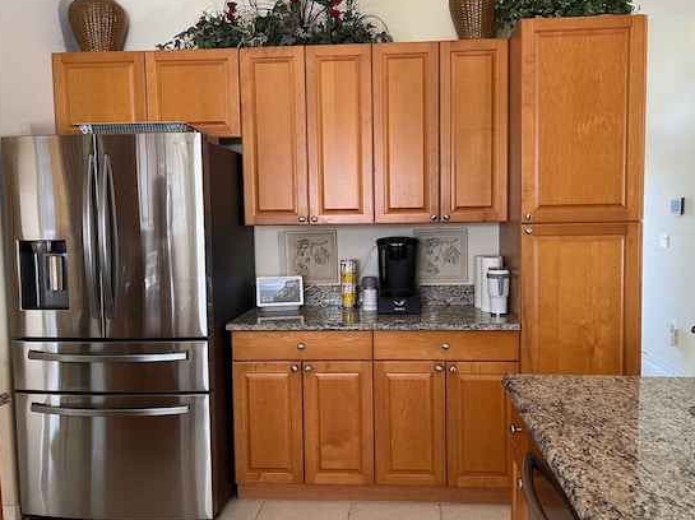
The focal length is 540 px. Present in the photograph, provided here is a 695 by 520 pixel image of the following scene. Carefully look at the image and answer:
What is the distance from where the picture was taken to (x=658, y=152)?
457 cm

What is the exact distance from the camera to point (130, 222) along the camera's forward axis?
7.78 ft

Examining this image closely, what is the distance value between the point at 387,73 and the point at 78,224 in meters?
1.60

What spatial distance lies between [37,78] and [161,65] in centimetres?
60

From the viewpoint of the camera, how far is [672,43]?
425 cm

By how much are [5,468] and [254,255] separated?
1.56 metres

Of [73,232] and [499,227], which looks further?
[499,227]

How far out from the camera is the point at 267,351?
2.60 metres

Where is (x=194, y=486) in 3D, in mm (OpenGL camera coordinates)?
(-689, -1020, -2457)

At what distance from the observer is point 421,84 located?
2653 millimetres

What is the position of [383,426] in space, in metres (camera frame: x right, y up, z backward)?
(0.17, -0.79, -2.58)

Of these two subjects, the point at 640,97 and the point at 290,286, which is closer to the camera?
the point at 640,97

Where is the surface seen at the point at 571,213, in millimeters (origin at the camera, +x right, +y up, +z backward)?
(1017, 211, -2428)

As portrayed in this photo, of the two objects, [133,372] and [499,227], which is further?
[499,227]

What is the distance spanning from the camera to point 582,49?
7.79 feet

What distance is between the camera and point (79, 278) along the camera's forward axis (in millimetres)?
2406

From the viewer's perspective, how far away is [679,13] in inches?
149

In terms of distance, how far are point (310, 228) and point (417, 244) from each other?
629mm

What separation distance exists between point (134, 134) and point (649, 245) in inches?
175

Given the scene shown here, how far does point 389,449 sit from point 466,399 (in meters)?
0.44

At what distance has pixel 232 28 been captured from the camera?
9.18 ft
